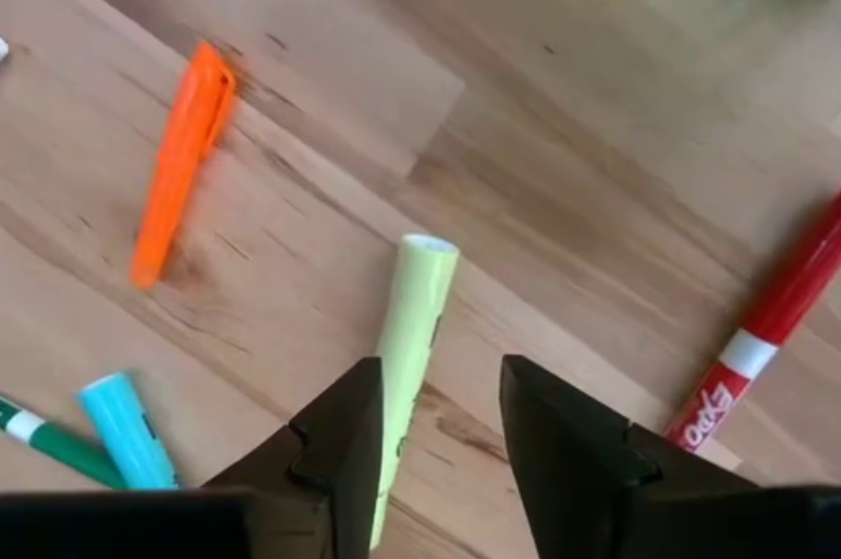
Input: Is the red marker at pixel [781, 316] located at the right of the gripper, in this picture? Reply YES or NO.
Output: YES
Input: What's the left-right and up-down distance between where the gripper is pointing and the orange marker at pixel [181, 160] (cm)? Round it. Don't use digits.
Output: eight centimetres to the left, then three centimetres up
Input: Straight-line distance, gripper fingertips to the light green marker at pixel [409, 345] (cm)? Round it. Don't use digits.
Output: six centimetres
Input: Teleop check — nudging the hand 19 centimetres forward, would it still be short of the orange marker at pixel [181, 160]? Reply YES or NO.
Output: NO
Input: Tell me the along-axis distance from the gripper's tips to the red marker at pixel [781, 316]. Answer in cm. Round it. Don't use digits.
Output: four centimetres
